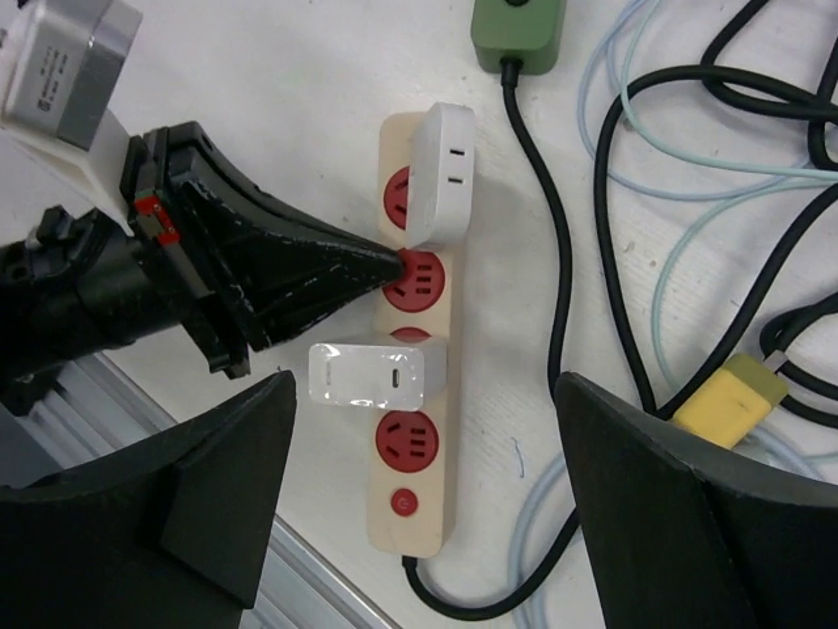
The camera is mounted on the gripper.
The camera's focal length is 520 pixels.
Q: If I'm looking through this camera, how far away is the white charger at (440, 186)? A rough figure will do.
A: roughly 22 centimeters
